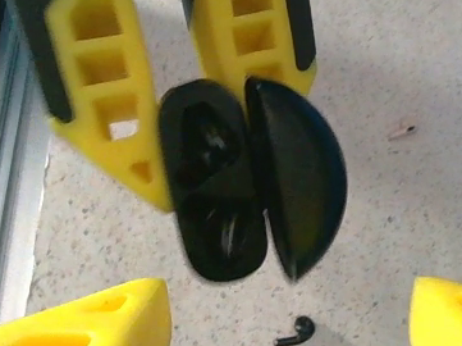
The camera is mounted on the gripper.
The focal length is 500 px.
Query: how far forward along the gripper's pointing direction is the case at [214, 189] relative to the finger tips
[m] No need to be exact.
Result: 0.03
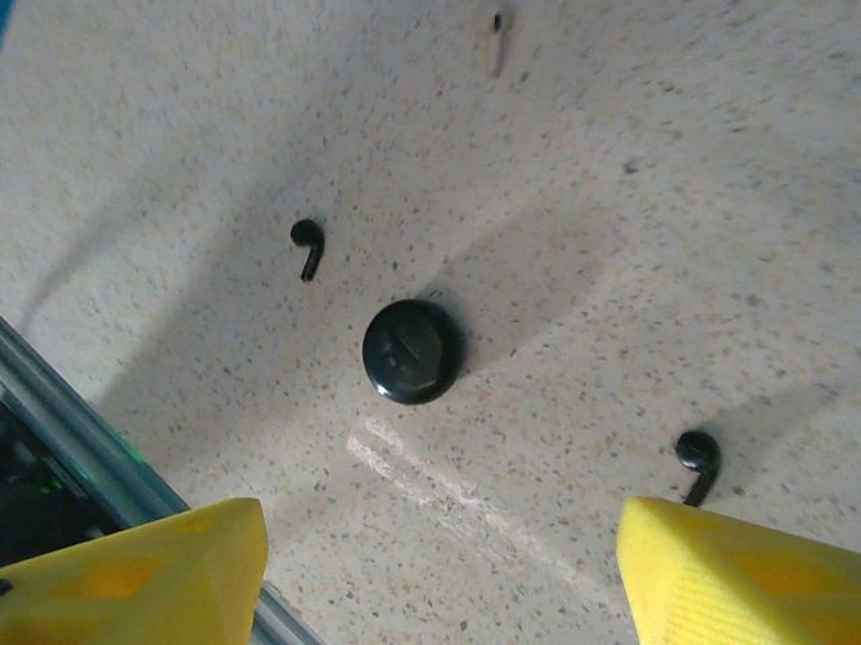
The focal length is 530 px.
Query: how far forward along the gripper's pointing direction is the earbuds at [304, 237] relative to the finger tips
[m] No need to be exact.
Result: 0.20
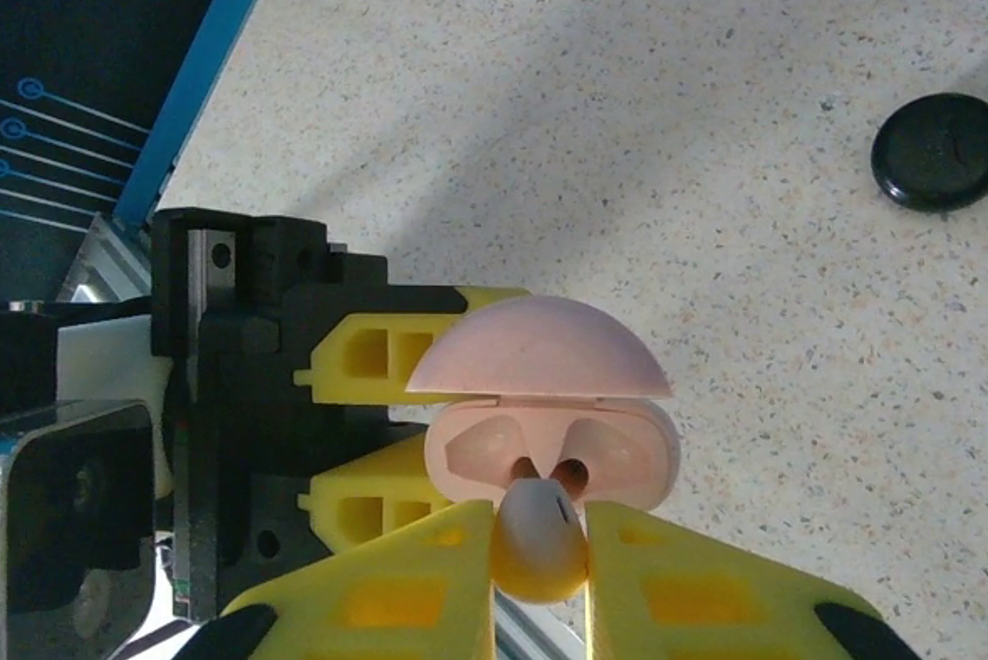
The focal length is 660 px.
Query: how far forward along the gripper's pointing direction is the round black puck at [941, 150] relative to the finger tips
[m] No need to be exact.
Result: 0.19
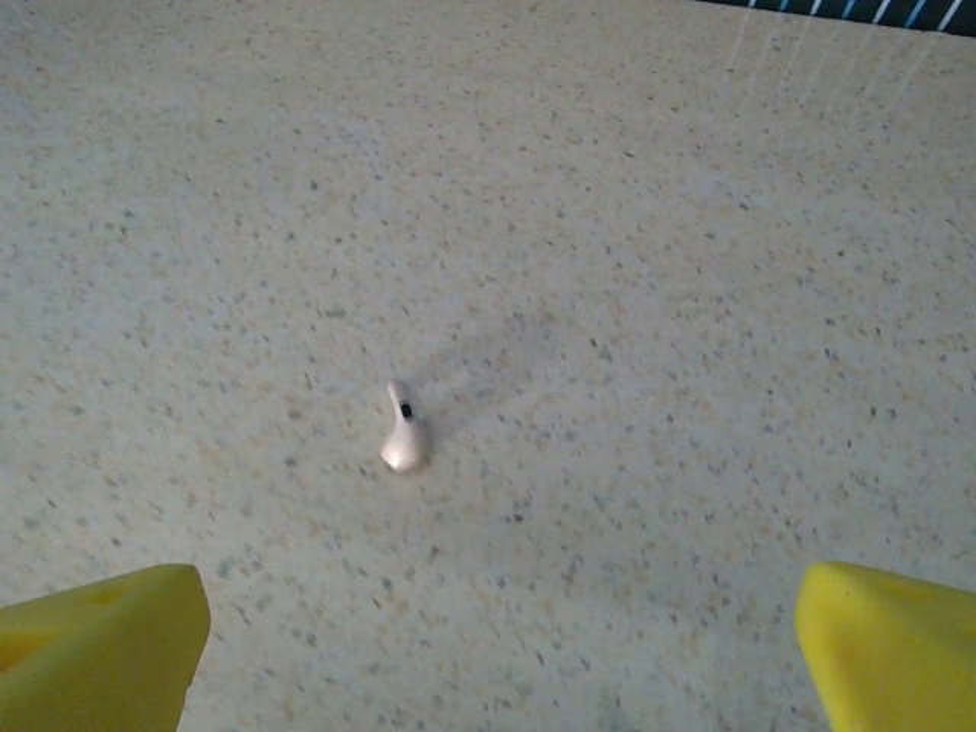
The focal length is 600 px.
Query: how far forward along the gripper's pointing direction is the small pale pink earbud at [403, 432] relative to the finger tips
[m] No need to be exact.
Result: 0.09
